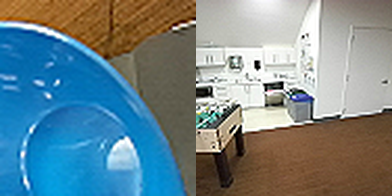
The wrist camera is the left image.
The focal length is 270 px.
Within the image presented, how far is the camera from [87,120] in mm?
174

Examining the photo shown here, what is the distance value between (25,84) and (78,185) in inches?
2.90

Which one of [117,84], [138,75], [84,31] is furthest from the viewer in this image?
[84,31]

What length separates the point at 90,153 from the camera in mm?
180

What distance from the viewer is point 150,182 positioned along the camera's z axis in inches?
5.63

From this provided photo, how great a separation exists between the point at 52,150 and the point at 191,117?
29.1 cm

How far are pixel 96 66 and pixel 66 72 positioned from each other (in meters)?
0.030

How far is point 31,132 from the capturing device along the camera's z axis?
0.185 metres

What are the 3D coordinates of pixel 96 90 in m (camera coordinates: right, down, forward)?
(0.000, -0.004, 0.150)

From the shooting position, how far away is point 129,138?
0.157 meters

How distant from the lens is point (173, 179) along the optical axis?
0.104m

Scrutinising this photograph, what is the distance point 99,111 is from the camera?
0.549 feet

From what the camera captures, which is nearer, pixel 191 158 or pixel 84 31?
pixel 191 158

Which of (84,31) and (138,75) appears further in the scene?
(84,31)

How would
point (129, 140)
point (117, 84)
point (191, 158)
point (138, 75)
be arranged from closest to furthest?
1. point (117, 84)
2. point (129, 140)
3. point (191, 158)
4. point (138, 75)

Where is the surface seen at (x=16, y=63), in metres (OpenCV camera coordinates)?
(-0.043, -0.018, 0.153)

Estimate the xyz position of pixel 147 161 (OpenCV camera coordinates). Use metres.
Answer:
(0.026, 0.034, 0.140)

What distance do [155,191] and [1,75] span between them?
107 millimetres

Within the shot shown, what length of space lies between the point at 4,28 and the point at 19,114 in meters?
0.065

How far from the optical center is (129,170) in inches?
6.47

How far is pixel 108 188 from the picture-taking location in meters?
0.170

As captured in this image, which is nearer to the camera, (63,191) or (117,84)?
(117,84)

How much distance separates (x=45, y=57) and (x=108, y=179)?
8.6 centimetres
